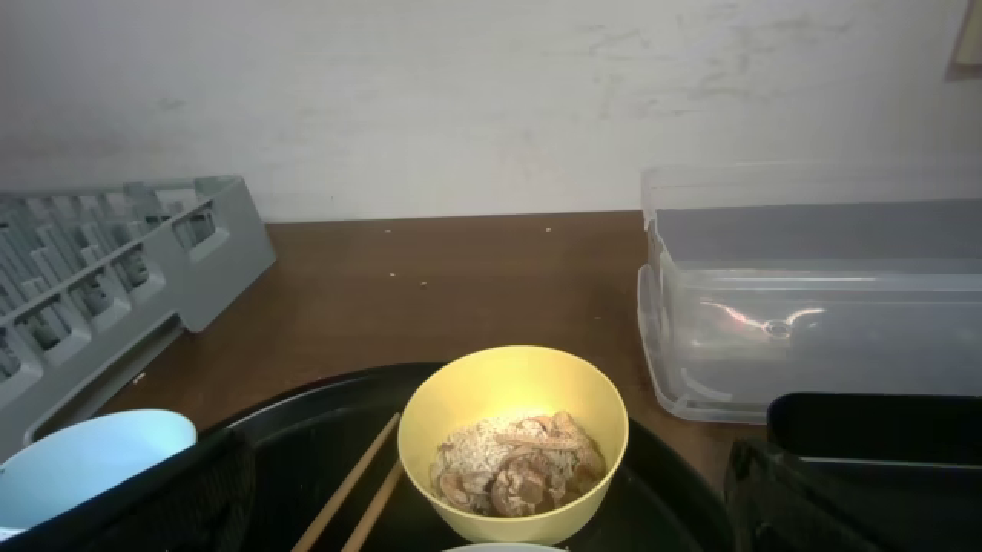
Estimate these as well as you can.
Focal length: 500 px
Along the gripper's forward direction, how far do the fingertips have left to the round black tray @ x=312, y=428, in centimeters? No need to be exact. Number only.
19
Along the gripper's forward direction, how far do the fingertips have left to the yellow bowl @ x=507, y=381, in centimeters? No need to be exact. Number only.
17
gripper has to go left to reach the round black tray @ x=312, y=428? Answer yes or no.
Yes.
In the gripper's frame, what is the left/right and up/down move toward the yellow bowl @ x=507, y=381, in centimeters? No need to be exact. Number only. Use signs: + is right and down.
1, 11
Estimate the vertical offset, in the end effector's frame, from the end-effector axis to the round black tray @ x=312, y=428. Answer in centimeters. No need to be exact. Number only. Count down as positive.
17
